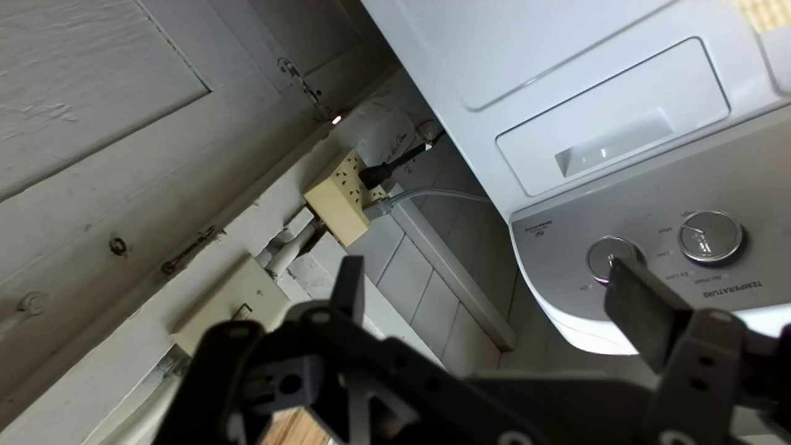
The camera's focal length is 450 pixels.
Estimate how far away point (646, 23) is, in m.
0.442
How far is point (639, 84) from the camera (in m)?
0.475
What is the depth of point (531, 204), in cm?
59.1
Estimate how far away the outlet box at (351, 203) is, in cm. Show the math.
Physical size ≈ 8.8 cm
Endpoints: (325, 169), (369, 225)
Size in the image = √((369 − 325)² + (225 − 169)²) = 71 px
Depth = focal length × physical size / size in the image = 450 × 8.8 / 71 = 55.8 cm
